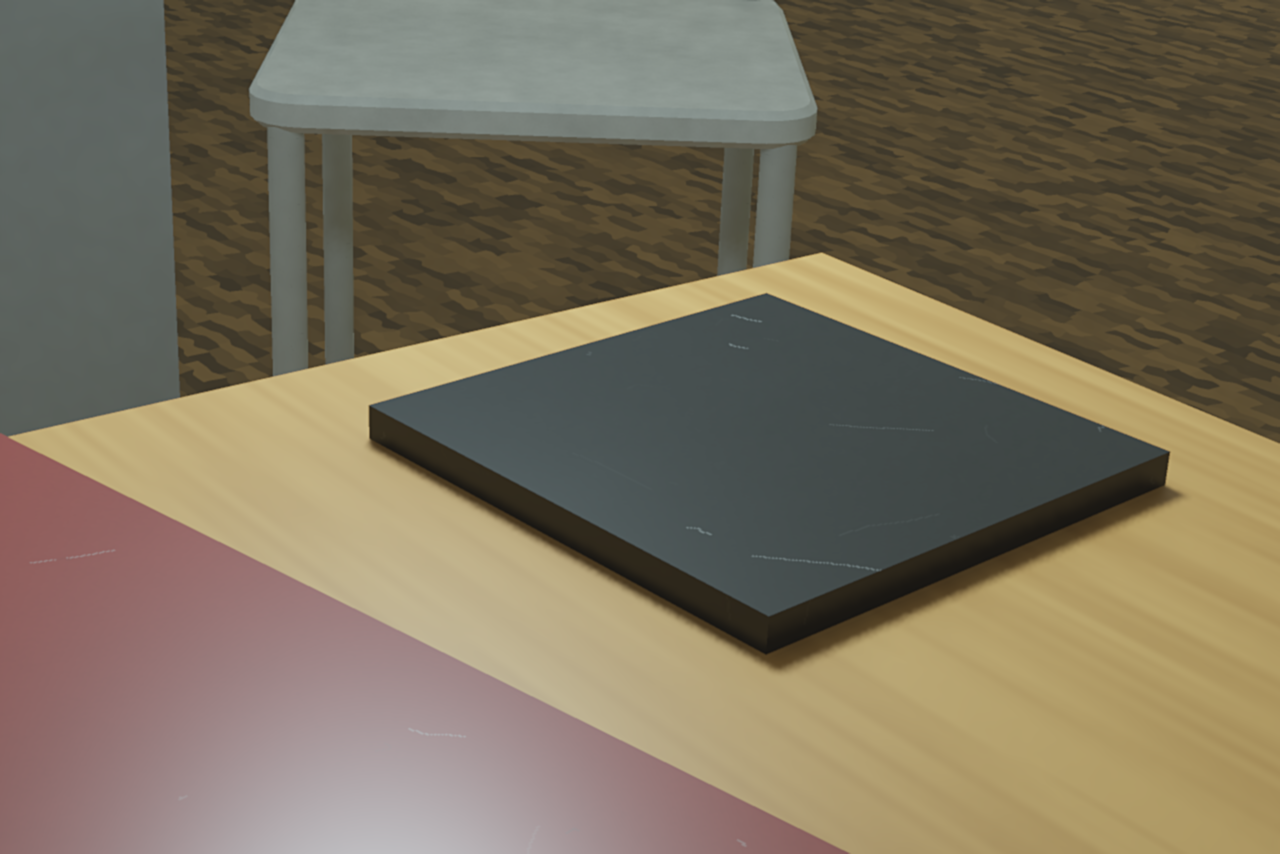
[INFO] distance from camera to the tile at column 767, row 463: 33 centimeters
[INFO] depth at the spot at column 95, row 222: 193 centimeters
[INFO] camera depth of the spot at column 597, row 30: 194 centimeters
